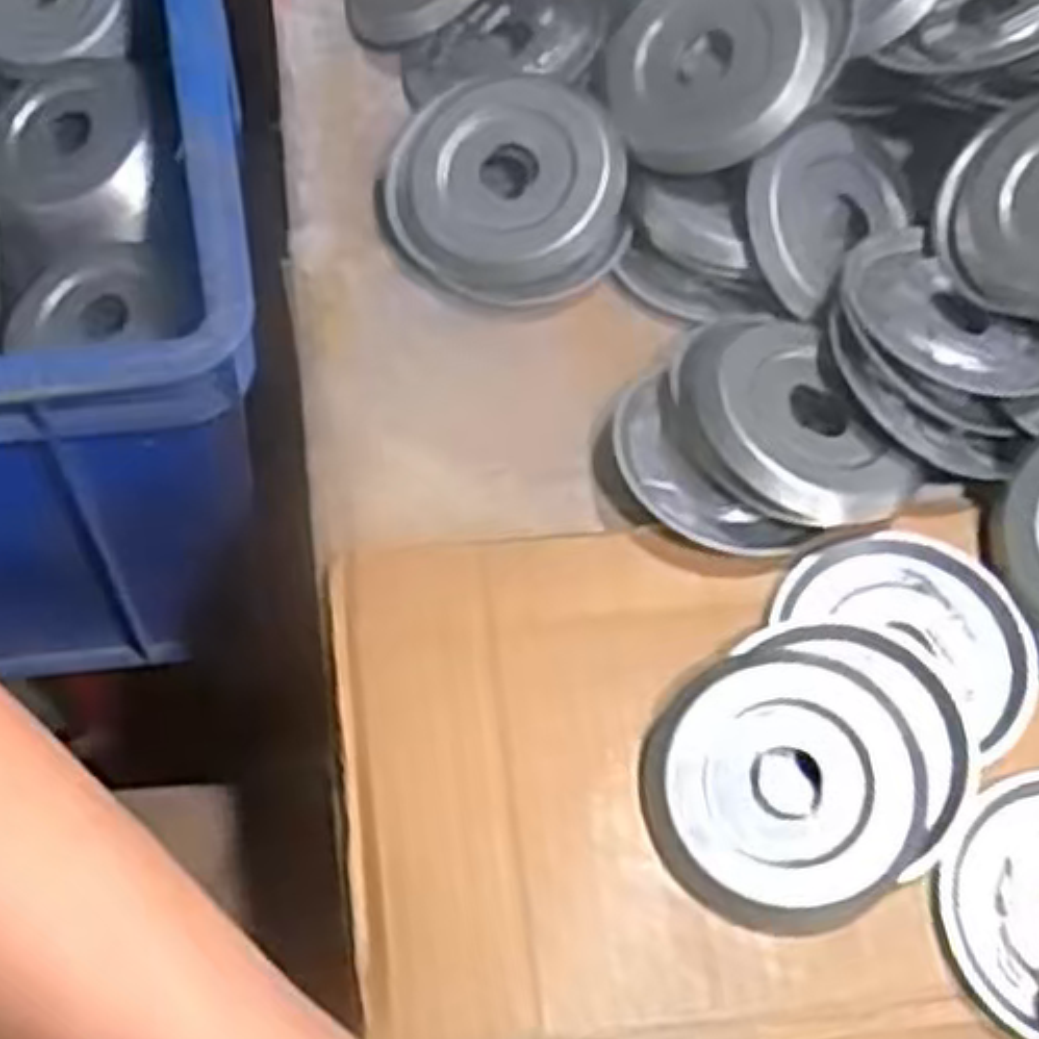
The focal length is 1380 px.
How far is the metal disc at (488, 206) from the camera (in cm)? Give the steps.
Edge pixels: (377, 193), (628, 193)
Real size ~ 9.6 cm
Size in the image = 628 - 377 = 251 px
Distance from the camera = focal length * real size / size in the image = 1380 * 9.6 / 251 = 52.8 cm
